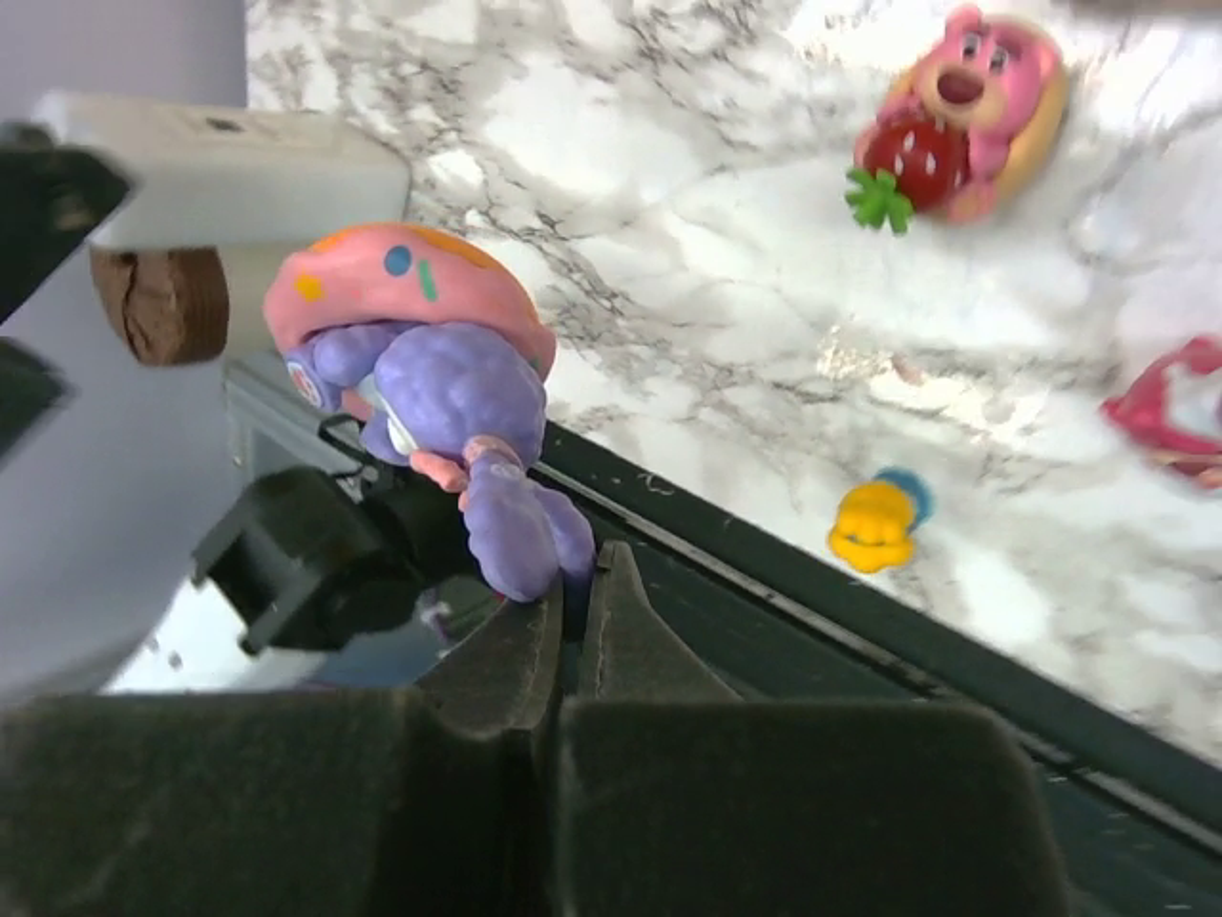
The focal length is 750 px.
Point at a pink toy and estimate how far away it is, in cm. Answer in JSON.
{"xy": [990, 85], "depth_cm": 21.6}
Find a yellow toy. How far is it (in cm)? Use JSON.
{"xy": [881, 514], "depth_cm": 25.9}
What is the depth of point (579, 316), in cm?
37.7
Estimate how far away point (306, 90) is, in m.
0.457
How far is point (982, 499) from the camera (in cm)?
28.3
